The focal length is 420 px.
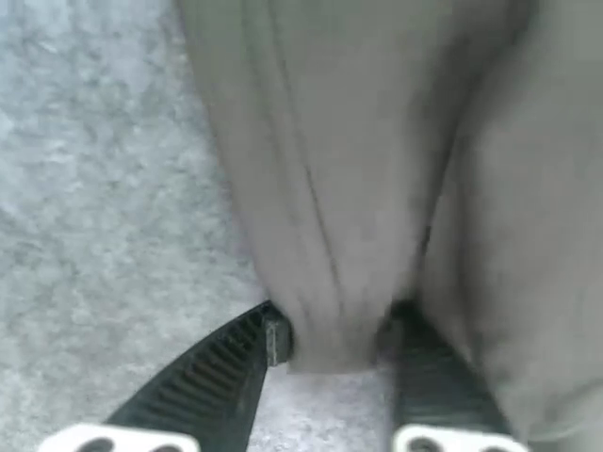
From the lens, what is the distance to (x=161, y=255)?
0.118 meters

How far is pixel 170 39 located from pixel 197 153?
0.084ft

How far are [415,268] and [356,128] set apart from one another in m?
0.043

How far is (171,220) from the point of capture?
113 mm

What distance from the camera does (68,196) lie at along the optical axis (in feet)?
0.357

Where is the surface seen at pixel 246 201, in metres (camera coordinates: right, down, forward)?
(-0.016, -0.006, 0.104)

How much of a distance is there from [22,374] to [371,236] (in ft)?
0.406

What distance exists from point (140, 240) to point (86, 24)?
5.3cm

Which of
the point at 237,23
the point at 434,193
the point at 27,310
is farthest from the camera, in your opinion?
the point at 27,310

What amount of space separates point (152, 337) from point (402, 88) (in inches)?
4.01

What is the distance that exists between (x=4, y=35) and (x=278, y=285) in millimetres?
83

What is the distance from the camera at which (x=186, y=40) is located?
91 mm

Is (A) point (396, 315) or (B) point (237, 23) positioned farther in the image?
(A) point (396, 315)

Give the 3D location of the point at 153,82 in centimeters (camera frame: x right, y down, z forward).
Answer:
(-3.5, -3.2, 9.5)

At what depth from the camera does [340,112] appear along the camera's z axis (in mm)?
95

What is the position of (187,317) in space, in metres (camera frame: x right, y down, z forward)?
(-0.037, 0.027, 0.128)

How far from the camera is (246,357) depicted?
10.1 cm

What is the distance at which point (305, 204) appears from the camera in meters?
0.104

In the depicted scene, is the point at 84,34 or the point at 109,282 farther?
the point at 109,282

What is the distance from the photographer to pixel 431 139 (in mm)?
100

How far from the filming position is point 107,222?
0.370 ft

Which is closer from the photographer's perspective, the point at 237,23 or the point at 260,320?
the point at 237,23

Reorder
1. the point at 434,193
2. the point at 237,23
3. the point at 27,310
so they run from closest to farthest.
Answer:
the point at 237,23 < the point at 434,193 < the point at 27,310
